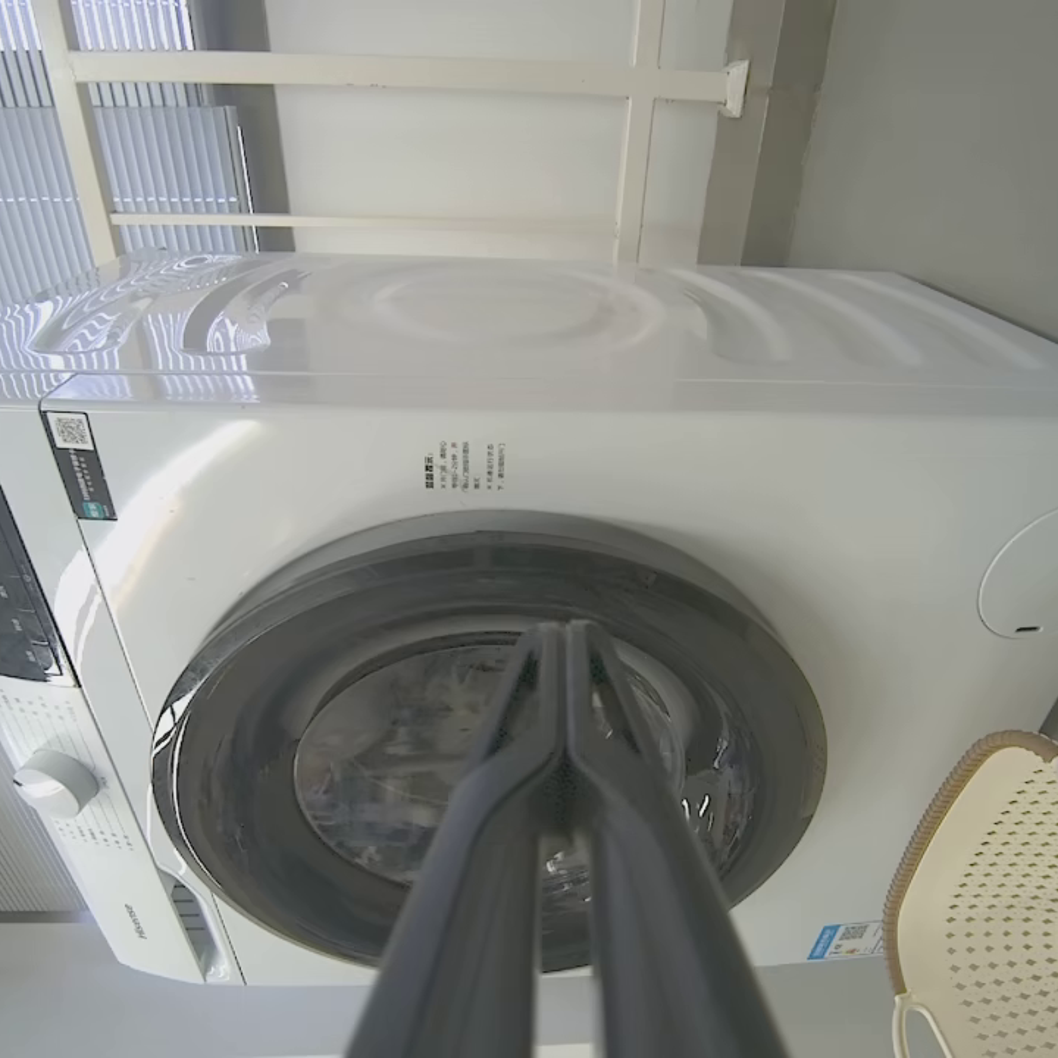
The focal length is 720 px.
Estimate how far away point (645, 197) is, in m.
1.056
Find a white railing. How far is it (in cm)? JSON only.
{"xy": [637, 83], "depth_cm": 97.0}
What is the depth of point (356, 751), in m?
0.511
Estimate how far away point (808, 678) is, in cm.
47.8
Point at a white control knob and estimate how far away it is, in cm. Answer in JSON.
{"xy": [55, 783], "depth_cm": 49.9}
